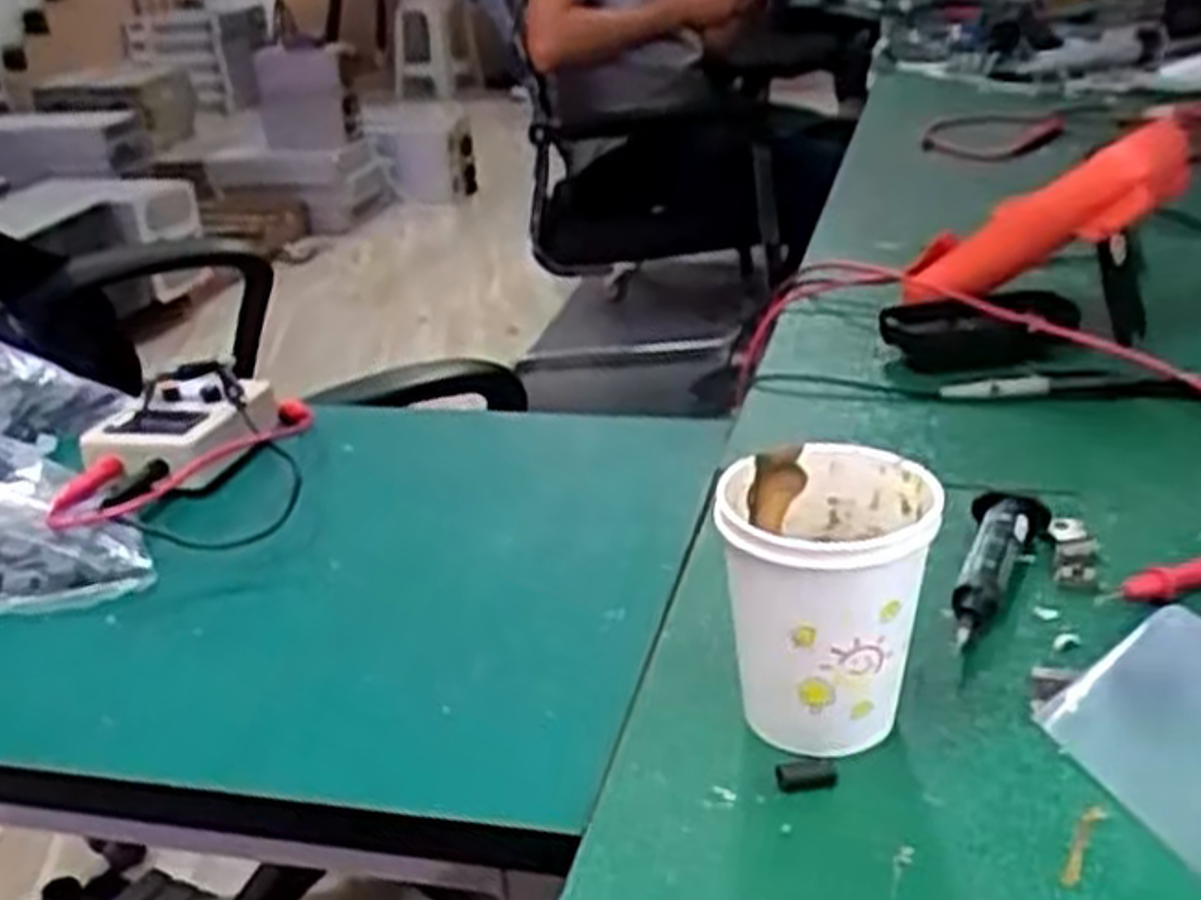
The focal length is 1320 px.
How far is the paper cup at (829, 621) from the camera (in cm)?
45.9
